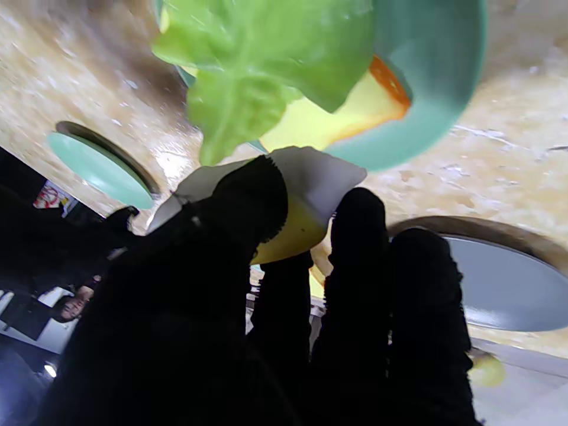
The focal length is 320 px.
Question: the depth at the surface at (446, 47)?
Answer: 152 mm.

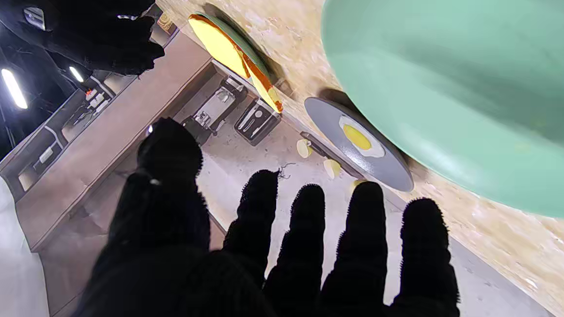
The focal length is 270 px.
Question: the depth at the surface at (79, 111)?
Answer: 881 mm.

